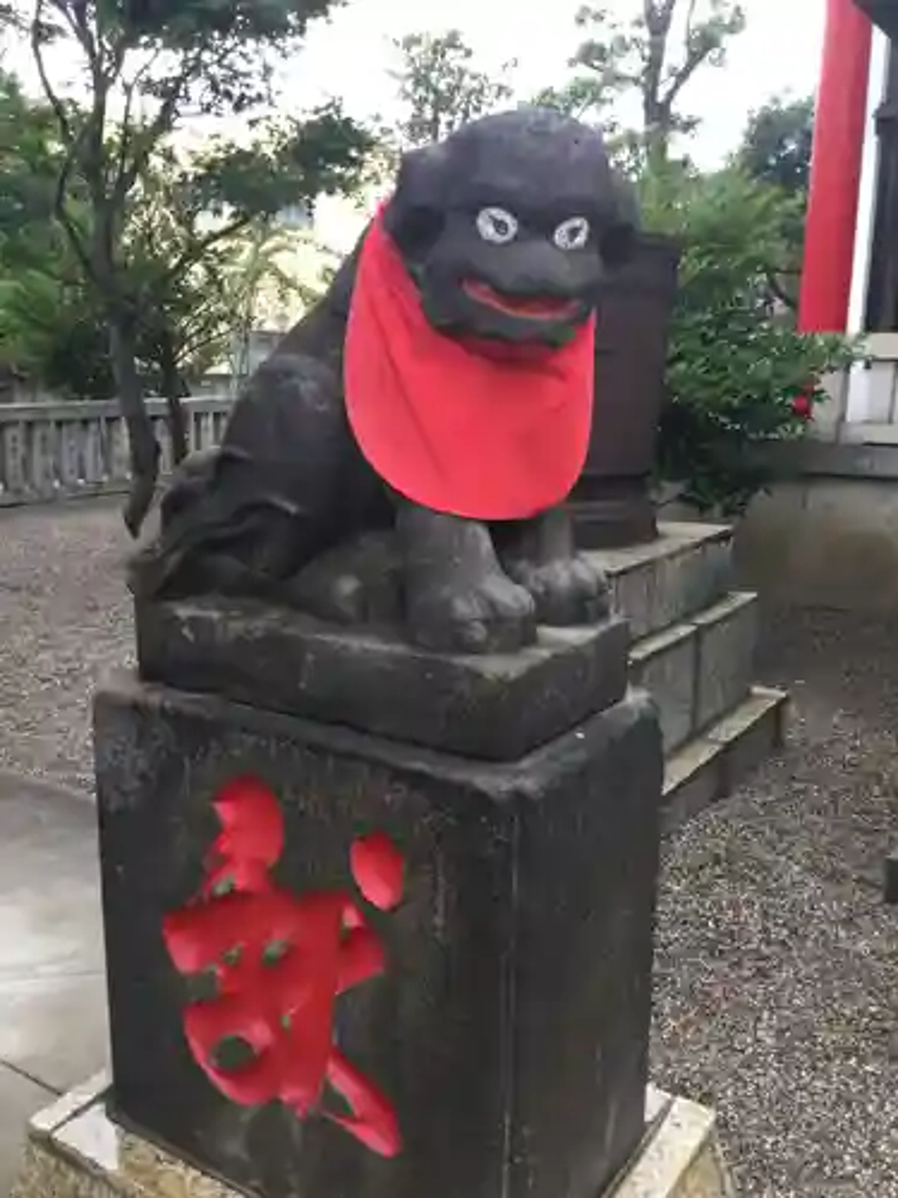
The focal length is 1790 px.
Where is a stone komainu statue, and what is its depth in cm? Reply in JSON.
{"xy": [425, 406], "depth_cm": 224.0}
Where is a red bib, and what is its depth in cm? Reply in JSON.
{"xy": [460, 403], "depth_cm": 224.2}
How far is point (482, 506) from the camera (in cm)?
227.6
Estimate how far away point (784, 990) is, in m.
3.349
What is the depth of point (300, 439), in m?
2.317
